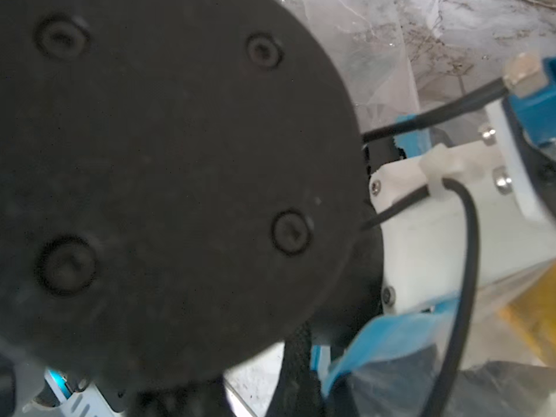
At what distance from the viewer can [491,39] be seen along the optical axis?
0.24 metres

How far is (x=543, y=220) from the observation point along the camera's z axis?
0.323 feet

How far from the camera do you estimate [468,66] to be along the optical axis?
0.798 ft

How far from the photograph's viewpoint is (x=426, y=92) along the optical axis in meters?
0.26

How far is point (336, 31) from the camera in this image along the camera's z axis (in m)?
0.29

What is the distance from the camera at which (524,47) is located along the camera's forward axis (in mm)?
228

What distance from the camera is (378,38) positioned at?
27.2cm

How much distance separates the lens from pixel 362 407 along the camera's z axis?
13.5 centimetres

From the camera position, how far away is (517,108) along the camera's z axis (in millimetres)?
99
